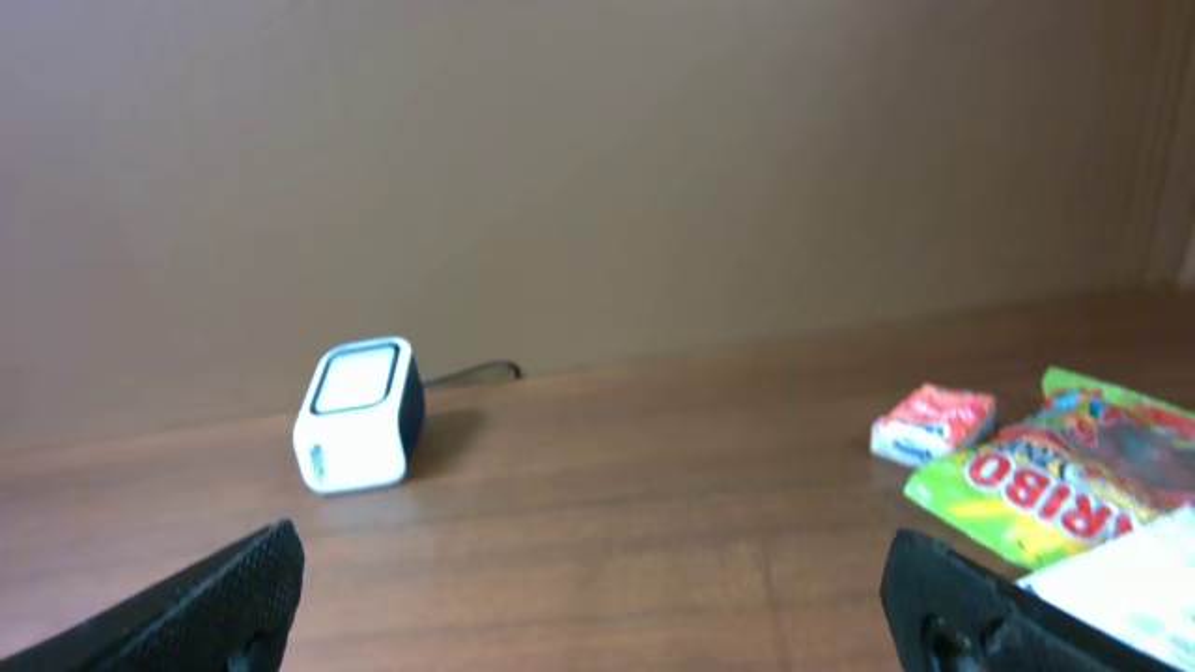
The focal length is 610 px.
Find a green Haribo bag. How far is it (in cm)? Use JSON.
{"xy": [1065, 475], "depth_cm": 33.5}
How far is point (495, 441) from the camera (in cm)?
54.2
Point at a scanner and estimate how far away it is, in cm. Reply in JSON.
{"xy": [359, 411], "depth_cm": 49.6}
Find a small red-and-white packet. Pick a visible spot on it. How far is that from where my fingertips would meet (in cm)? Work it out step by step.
Where the fingertips would meet: at (590, 556), depth ≈ 9.5 cm
Small red-and-white packet: at (936, 420), depth ≈ 41.2 cm
Ahead = object depth − fingertip depth = 41.2 − 9.5 = 31.7 cm
Right of the fingertips ≈ 23.6 cm
Down from the fingertips ≈ 2.5 cm
Distance = √(ahead² + right² + down²) = √(31.7² + 23.6² + 2.5²) = 39.6 cm
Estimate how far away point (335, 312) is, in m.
0.64
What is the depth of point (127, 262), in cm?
61.6
